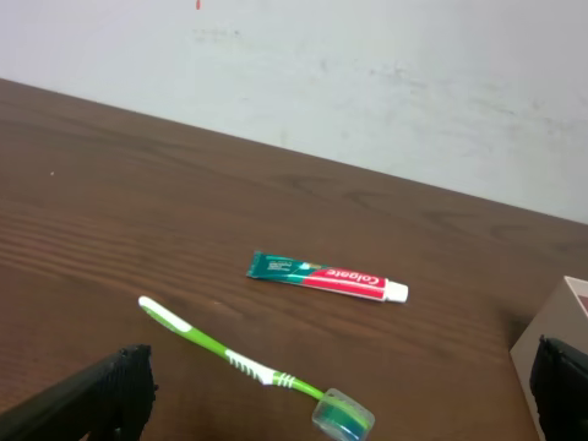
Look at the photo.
Q: I need the approach-axis distance from the fingertips to the toothpaste tube at pixel <326, 276>. No need to be exact.
A: 24 cm.
